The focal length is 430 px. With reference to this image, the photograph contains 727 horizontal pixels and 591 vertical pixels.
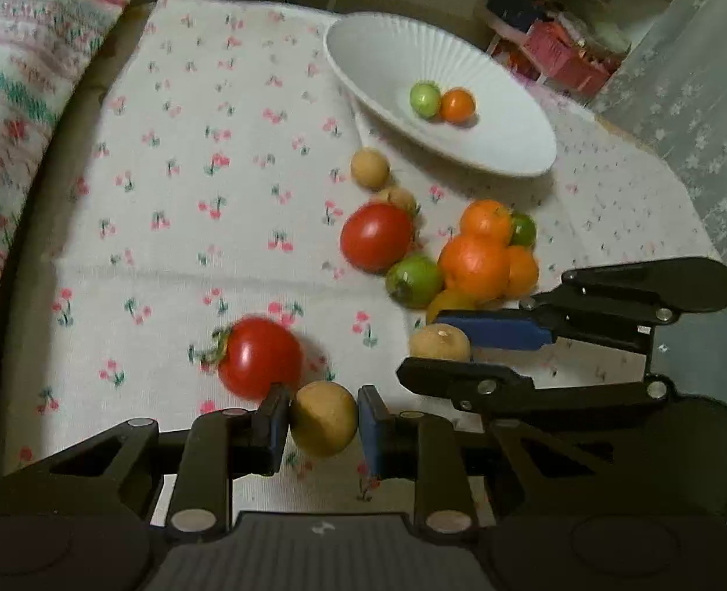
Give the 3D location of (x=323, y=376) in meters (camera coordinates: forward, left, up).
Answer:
(0.208, 0.019, -0.039)

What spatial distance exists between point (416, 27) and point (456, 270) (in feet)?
0.922

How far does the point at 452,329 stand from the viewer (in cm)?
19.1

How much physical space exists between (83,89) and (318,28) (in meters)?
0.239

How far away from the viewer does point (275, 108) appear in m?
0.294

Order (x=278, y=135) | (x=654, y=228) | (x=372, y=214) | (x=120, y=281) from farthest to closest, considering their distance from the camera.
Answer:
1. (x=654, y=228)
2. (x=278, y=135)
3. (x=372, y=214)
4. (x=120, y=281)

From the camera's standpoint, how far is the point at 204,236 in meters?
0.221

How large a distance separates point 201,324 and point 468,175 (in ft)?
0.784

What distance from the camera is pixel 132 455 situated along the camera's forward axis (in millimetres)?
76

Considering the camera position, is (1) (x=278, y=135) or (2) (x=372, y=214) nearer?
(2) (x=372, y=214)

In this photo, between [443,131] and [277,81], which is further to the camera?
[443,131]

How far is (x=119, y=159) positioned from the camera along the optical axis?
224mm

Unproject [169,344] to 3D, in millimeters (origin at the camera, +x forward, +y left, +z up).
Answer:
(187, 90, -23)

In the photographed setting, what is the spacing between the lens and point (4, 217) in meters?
0.146

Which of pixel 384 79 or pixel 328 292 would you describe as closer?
pixel 328 292

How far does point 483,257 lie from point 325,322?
0.316ft

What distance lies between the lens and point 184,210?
0.224 metres

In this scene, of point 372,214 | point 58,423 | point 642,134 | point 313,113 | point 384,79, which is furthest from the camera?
point 642,134

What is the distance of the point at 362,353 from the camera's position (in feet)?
0.728

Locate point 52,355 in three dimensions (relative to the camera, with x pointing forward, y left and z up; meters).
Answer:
(0.160, 0.142, -0.028)

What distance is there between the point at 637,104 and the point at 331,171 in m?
1.176

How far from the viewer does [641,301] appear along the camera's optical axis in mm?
158

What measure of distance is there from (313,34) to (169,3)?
0.145 metres
